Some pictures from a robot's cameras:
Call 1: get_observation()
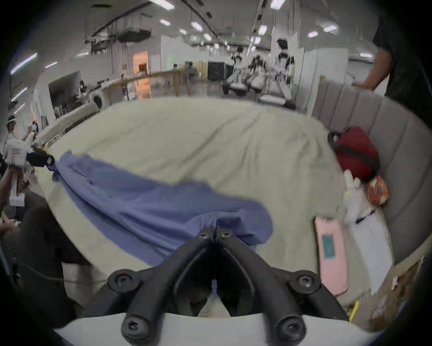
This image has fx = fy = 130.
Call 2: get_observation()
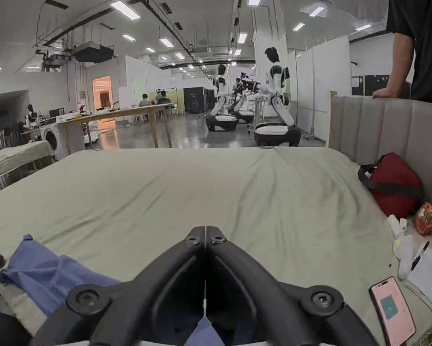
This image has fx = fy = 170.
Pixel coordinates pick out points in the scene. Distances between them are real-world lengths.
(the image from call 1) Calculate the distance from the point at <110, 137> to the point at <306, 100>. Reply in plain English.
Best guess: 144.3 inches.

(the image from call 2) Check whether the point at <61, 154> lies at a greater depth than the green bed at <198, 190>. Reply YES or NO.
YES

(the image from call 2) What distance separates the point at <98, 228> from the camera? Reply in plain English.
15.4 inches or so.

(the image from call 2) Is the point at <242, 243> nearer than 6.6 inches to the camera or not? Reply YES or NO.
NO

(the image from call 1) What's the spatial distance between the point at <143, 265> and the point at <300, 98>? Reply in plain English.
Roughly 159.7 inches.

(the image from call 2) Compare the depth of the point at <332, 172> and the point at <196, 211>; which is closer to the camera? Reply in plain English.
I'd say the point at <196, 211>.

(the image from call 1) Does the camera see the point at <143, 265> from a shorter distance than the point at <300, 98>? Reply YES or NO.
YES

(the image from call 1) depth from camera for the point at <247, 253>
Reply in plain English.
That's 2.9 inches.

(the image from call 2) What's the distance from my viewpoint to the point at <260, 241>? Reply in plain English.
Around 14.6 inches.

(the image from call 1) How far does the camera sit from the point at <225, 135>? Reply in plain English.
Close to 16.8 inches.

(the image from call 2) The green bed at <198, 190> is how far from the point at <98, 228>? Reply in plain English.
That's roughly 13.8 inches.

